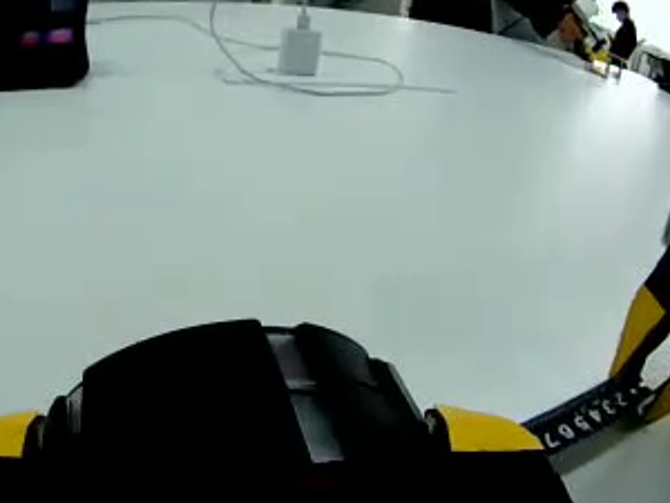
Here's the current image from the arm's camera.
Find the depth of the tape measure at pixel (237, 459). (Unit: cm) 6.9
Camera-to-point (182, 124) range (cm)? 36.7
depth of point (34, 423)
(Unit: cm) 8.5
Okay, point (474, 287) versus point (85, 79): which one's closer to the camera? point (474, 287)
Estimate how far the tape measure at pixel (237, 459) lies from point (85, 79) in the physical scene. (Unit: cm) 48.8
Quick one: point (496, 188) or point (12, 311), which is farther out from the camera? point (496, 188)
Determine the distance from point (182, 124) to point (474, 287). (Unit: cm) 26.3
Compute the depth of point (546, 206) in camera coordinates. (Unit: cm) 36.2
